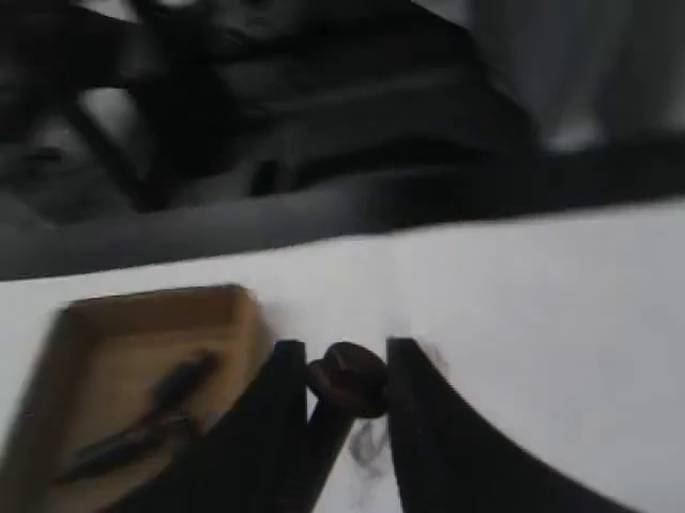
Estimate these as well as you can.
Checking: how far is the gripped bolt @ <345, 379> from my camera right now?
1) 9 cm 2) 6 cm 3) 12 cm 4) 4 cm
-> 3) 12 cm
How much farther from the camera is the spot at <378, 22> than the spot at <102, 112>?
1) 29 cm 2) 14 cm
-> 1) 29 cm
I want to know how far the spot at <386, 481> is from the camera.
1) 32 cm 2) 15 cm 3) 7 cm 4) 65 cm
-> 1) 32 cm
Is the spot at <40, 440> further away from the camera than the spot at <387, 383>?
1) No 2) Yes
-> 2) Yes
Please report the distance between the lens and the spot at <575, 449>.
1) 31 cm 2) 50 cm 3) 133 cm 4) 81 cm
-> 1) 31 cm
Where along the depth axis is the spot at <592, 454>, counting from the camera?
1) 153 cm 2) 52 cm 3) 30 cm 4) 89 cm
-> 3) 30 cm
